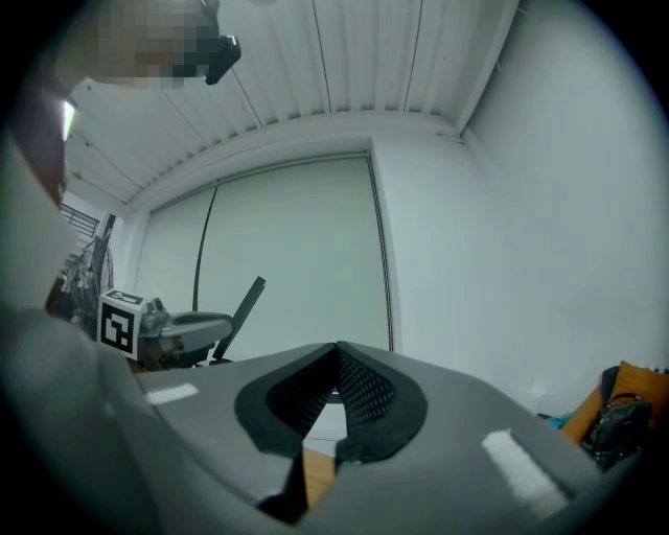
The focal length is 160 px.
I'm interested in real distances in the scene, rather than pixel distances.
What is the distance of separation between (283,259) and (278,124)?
4.441ft

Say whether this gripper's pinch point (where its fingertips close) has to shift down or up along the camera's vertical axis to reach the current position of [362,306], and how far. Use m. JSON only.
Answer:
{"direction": "down", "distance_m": 0.222}

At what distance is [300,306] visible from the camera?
3.502ft

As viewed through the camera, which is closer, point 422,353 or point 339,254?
point 422,353

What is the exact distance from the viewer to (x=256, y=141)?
1.224 metres

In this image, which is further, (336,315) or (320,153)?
(320,153)

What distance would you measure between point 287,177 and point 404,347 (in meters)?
1.634

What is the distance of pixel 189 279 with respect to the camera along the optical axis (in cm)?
123.8

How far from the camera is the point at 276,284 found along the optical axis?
1.120 metres

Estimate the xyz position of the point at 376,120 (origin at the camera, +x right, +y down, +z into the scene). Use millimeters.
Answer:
(368, -1280, 1076)

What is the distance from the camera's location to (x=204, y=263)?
1.251 m

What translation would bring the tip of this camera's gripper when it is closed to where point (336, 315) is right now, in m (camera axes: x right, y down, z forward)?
(0.013, 0.280, 0.925)

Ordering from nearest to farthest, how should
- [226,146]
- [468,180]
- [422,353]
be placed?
[422,353], [468,180], [226,146]

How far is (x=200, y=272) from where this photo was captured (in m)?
1.237

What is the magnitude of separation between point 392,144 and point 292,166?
94.6 centimetres

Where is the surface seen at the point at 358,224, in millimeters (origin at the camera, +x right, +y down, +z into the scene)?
(172, -312, 1156)

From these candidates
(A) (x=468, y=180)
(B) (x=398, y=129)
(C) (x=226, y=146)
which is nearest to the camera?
(A) (x=468, y=180)

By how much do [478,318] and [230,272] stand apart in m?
1.837

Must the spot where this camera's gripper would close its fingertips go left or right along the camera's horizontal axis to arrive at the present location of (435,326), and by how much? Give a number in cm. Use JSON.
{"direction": "right", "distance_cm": 57.5}

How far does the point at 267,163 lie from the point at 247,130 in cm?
45.8

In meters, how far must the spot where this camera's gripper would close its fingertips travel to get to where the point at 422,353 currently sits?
0.929

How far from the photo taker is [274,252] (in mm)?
1179

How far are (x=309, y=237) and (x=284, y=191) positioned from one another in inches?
21.21

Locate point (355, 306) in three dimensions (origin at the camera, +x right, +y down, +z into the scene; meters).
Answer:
(0.139, 0.276, 1.031)

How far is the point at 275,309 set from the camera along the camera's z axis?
1.081 meters

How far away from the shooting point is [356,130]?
1.134 m

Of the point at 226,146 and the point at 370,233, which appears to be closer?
the point at 370,233
